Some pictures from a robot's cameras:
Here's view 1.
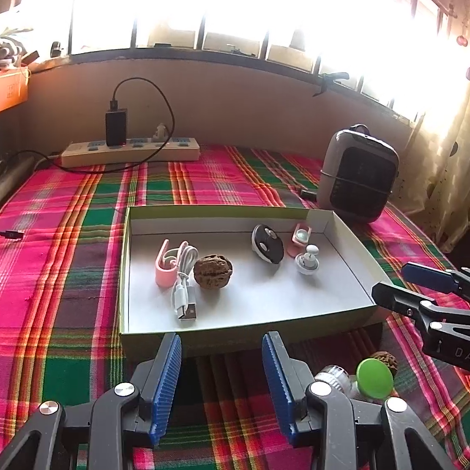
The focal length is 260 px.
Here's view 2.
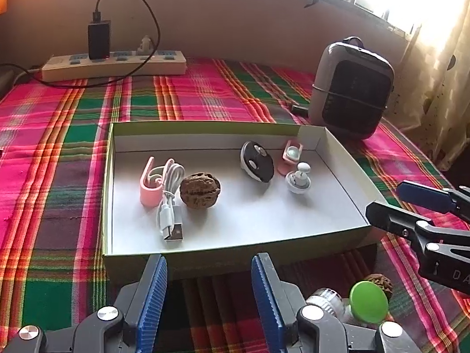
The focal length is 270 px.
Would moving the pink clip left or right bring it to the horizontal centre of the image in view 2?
right
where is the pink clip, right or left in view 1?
left
